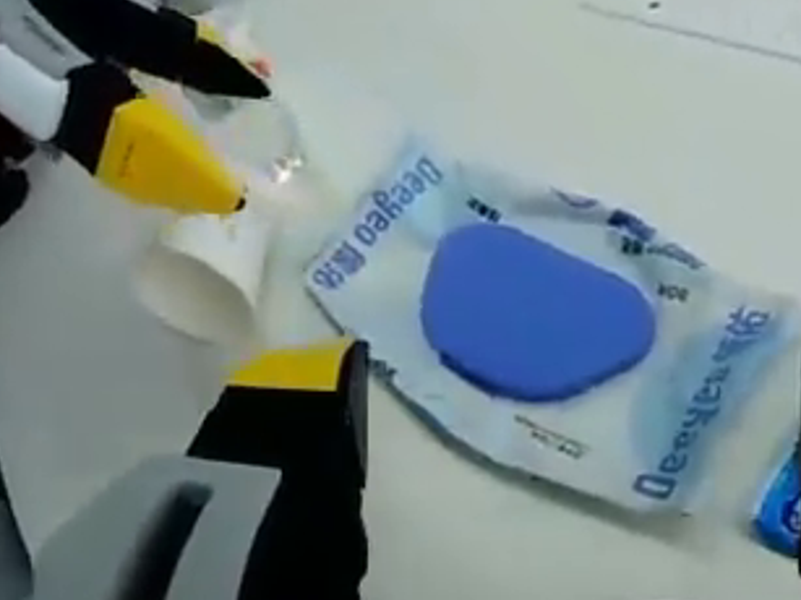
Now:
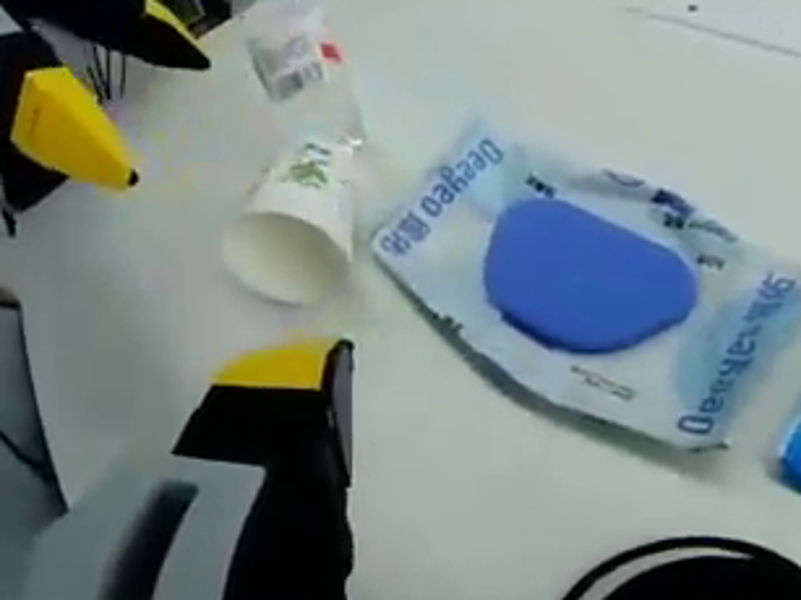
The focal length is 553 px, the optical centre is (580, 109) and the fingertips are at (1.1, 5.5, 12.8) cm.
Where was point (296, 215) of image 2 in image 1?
[190, 252]
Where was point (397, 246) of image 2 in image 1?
[330, 279]
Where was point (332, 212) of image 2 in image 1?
[235, 248]
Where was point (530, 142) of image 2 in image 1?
[473, 159]
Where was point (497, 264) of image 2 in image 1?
[434, 300]
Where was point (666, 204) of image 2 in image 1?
[623, 227]
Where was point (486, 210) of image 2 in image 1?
[424, 237]
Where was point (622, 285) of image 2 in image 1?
[572, 321]
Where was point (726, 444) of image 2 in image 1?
[689, 511]
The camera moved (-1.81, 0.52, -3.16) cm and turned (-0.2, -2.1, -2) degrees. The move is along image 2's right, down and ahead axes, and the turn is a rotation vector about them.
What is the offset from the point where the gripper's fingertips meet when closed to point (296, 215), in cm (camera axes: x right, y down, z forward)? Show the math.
Match in image 1: (190, 252)
Lens distortion: too large to triangulate
Estimated depth ≈ 23.5 cm
Right of the camera ≈ -13.5 cm
Down from the camera ≈ 5.1 cm
Offset = (right, down, depth) − fingertips = (-13.5, 5.1, 23.5) − (1.1, 5.5, 12.8) = (-14.6, -0.4, 10.7) cm
Would the fingertips close on that exact spot? no
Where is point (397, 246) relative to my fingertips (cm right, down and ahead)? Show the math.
Match in image 1: (330, 279)
Lens distortion: too large to triangulate
Estimated depth ≈ 27.8 cm
Right of the camera ≈ -9.8 cm
Down from the camera ≈ 7.4 cm
Offset = (right, down, depth) − fingertips = (-9.8, 7.4, 27.8) − (1.1, 5.5, 12.8) = (-10.9, 1.9, 15.0) cm
Would the fingertips close on that exact spot? no
